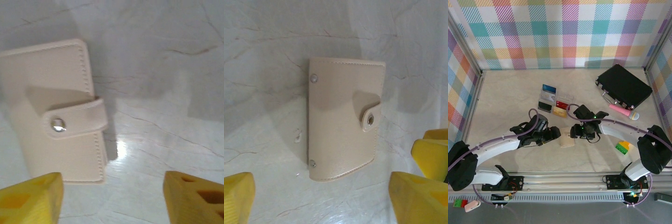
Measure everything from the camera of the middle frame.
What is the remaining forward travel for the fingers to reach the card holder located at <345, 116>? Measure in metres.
Around 0.067 m forward.
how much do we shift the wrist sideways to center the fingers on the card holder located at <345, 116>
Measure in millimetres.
Around 21 mm right.
